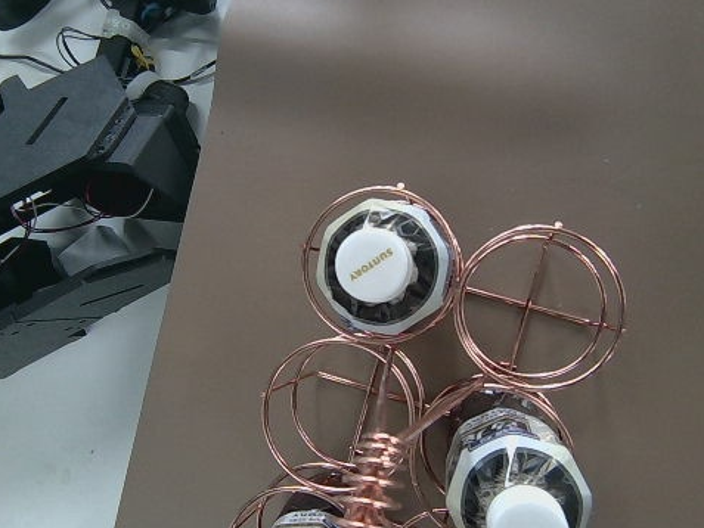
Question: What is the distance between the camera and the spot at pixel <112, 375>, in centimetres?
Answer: 62.1 cm

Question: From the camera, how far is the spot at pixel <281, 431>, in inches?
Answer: 19.5 in

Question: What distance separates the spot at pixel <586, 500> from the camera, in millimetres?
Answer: 290 mm

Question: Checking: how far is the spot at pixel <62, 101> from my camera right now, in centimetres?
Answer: 53.5 cm

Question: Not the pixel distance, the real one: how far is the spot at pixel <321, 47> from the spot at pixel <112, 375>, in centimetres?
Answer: 34.5 cm

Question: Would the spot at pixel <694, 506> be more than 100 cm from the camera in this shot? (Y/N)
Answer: N

